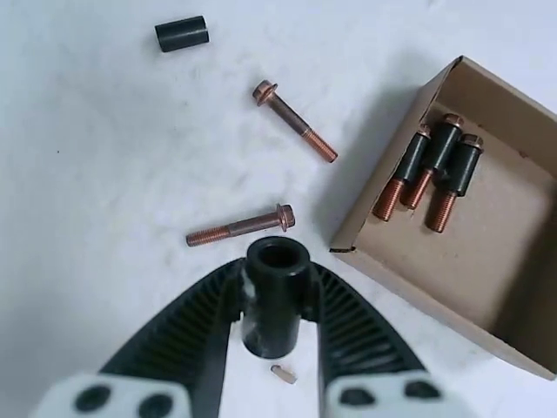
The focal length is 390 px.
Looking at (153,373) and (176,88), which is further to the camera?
(176,88)

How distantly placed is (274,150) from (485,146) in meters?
0.160

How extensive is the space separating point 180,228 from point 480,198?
0.221 metres

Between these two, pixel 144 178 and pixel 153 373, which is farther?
pixel 144 178

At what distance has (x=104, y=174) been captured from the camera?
265 mm

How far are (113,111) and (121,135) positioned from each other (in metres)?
0.017

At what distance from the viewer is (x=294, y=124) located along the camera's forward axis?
276mm

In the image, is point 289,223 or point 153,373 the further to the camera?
point 289,223

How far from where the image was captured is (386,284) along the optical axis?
267 mm

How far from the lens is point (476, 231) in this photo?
294mm

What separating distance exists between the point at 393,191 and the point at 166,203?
158mm

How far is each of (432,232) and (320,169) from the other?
0.313 ft

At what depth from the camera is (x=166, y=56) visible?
276mm

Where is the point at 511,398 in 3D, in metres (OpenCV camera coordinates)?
(0.165, 0.139, 0.289)

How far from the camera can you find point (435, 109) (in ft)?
0.960

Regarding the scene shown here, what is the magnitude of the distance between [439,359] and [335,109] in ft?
0.642

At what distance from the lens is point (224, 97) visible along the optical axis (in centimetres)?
27.9

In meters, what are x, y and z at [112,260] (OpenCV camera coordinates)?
(-0.115, 0.034, 0.262)

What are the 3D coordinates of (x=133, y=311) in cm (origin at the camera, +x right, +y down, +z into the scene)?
(-10.1, 6.7, 26.1)

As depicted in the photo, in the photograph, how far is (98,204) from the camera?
26.4cm

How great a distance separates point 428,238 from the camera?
0.290 meters
